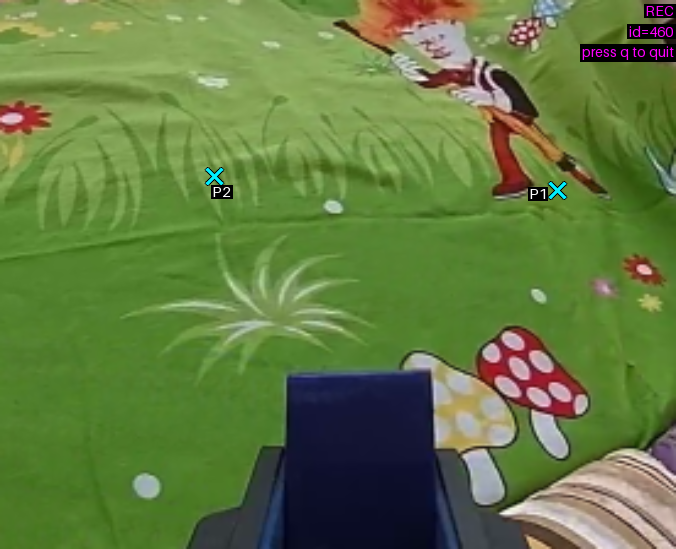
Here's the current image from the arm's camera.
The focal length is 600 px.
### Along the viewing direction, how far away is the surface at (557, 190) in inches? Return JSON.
{"answer_in": 15.7}

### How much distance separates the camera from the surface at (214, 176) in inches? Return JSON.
{"answer_in": 12.1}

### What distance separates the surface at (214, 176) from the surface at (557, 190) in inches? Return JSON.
{"answer_in": 9.3}

